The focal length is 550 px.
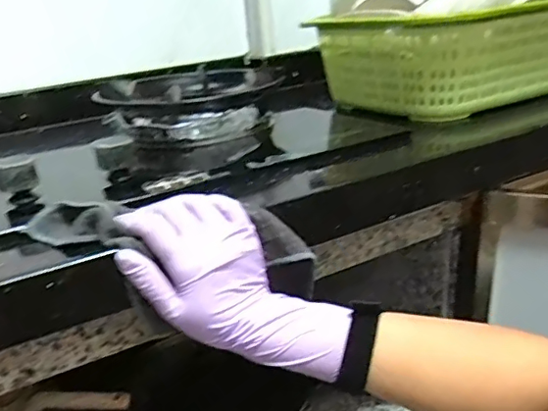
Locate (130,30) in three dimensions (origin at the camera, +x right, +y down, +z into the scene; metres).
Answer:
(-0.248, -0.295, 0.995)

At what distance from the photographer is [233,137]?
69.7 centimetres

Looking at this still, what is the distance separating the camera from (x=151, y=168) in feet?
2.22

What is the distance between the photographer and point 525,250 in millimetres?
649

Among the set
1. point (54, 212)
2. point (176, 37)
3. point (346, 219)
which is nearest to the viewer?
point (54, 212)

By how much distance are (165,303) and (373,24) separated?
1.525 feet

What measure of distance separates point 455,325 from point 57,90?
0.79m

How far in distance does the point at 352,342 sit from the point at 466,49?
1.353 ft

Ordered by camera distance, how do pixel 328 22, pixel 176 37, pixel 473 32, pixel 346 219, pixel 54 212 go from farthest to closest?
pixel 176 37 → pixel 328 22 → pixel 473 32 → pixel 346 219 → pixel 54 212

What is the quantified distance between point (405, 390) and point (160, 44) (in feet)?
2.62

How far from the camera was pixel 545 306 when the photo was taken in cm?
67.6

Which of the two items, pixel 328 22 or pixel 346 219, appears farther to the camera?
pixel 328 22

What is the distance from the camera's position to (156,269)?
40.4 centimetres

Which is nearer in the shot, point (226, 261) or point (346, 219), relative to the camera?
point (226, 261)

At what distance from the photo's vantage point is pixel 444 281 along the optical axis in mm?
748

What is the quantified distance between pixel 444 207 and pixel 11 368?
1.603ft

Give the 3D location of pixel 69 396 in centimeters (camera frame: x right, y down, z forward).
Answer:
(-29.2, 27.2, 75.3)

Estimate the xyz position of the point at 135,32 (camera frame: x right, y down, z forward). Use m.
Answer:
(-0.240, -0.293, 0.998)

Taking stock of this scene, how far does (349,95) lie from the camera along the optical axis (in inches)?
31.96

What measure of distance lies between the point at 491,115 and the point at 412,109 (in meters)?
0.15

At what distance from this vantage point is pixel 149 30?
100.0 cm

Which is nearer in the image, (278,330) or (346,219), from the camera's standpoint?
(278,330)

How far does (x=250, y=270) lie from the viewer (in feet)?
1.40
